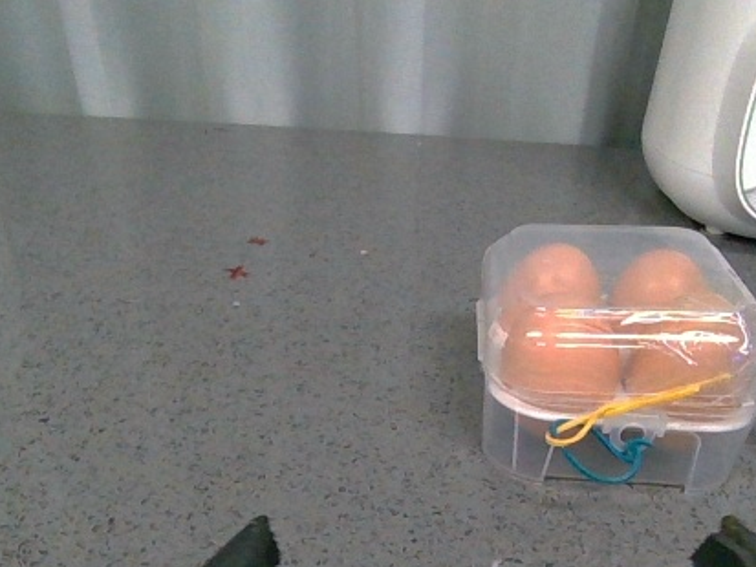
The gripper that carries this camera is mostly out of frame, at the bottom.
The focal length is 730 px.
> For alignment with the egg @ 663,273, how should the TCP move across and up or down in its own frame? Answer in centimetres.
It's 8.8 centimetres right and 3.5 centimetres down.
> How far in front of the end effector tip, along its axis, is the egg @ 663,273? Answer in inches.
About 7.7 inches, forward only.
